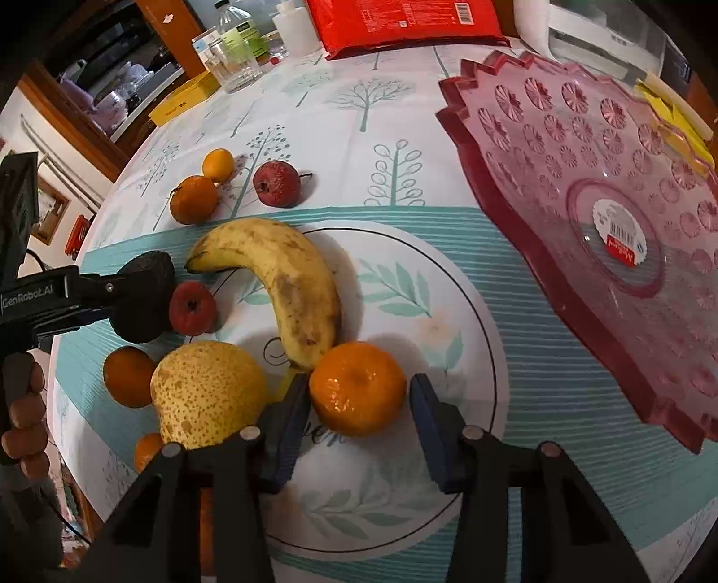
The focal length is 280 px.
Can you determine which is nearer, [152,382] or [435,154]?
[152,382]

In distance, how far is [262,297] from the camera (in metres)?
0.163

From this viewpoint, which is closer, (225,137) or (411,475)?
(411,475)

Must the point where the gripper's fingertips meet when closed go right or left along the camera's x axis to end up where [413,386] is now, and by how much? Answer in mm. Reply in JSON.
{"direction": "right", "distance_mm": 21}

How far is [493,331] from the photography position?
127 mm

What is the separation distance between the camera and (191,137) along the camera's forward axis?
0.294 metres

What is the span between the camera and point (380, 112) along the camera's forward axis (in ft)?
0.671

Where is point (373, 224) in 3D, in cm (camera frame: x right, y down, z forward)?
(0.8, -5.1, 16.3)

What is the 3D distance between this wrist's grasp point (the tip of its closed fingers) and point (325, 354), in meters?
0.028

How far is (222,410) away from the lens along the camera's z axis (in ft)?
0.296

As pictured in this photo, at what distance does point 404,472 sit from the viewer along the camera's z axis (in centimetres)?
11.4

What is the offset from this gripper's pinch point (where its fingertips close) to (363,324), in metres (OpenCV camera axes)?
(0.001, -0.028, 0.014)

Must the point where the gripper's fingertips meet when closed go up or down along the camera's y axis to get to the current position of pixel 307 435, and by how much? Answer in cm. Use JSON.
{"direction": "down", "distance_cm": 3.0}

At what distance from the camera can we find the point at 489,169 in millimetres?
80

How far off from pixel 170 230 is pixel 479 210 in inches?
10.71

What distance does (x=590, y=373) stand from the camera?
0.347 feet

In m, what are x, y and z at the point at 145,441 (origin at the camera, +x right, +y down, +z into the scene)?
(-0.135, 0.083, 0.117)

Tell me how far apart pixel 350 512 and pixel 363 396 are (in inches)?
2.85

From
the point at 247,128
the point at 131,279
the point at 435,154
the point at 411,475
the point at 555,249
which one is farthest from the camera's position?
the point at 247,128

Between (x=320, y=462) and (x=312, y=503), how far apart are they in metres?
0.025

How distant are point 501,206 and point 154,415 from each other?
24.5 centimetres

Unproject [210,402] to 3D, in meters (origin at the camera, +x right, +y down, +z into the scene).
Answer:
(-0.057, 0.036, 0.089)

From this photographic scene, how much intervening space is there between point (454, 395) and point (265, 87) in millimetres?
454

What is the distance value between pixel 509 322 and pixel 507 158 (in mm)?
88

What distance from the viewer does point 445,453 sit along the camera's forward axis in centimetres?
7.0

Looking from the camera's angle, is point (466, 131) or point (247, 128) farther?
point (247, 128)

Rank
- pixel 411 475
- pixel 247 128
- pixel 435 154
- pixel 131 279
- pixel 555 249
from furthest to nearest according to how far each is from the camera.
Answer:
1. pixel 247 128
2. pixel 435 154
3. pixel 131 279
4. pixel 411 475
5. pixel 555 249
